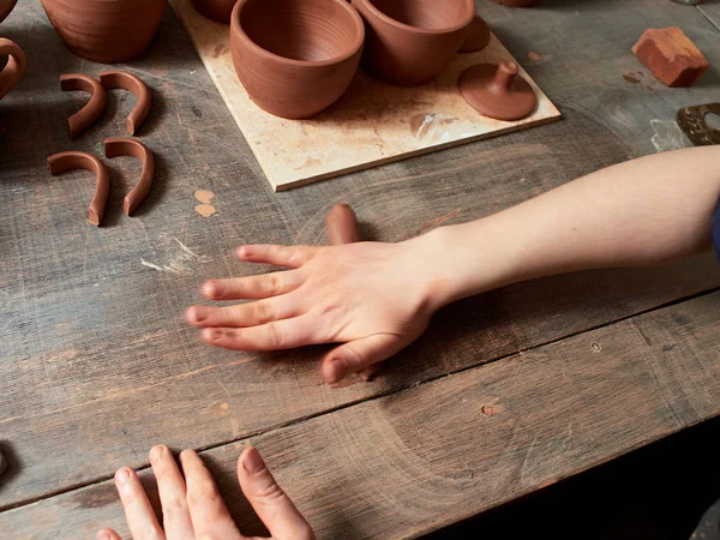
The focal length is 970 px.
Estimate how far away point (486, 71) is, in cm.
83.8
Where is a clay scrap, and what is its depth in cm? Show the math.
Position in the image: (671, 57)
Edges: (640, 37), (702, 75)
Apparent size = √((702 − 640)² + (75 − 37)²) = 73 px
Physical size ≈ 6.6 cm
Depth = focal length × physical size / apparent size = 970 × 6.6 / 73 = 87.7 cm
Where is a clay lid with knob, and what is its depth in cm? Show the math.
Position in the image: (498, 91)
Edges: (460, 76), (535, 106)
Apparent size = √((535 − 460)² + (106 − 76)²) = 81 px
Physical size ≈ 6.9 cm
Depth = focal length × physical size / apparent size = 970 × 6.9 / 81 = 82.6 cm
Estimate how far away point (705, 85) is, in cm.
90.4
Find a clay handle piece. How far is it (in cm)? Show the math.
Position in the image: (145, 175)
Edges: (124, 138), (139, 204)
Apparent size = √((139 − 124)² + (204 − 138)²) = 68 px
Physical size ≈ 4.9 cm
Depth = focal length × physical size / apparent size = 970 × 4.9 / 68 = 69.9 cm
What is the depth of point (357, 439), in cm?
63.0
